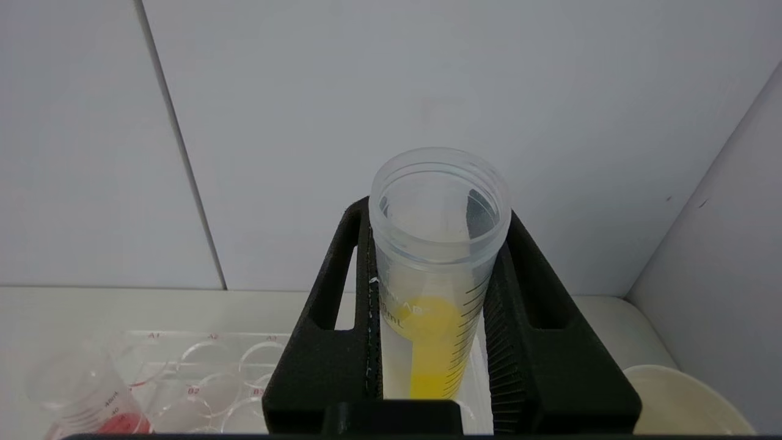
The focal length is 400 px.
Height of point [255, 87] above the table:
7.9 inches
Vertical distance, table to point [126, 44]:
8.7 inches
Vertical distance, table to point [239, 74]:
8.2 inches
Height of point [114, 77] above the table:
7.9 inches
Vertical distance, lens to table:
11.7 inches
